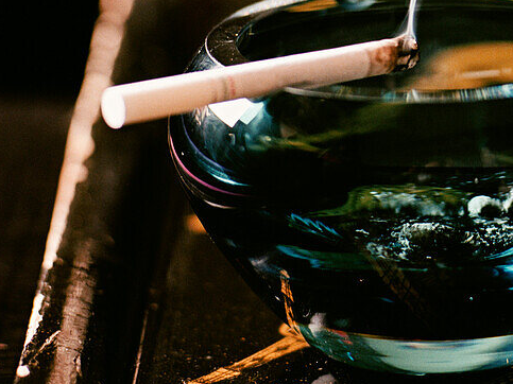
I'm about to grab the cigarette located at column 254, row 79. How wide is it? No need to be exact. Best guess: 7 mm.
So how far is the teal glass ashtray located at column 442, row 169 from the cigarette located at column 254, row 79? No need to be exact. They're about 41 mm apart.
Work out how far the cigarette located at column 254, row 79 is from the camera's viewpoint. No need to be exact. Approximately 387 mm.
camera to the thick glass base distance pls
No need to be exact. It's roughly 398 mm from the lens.
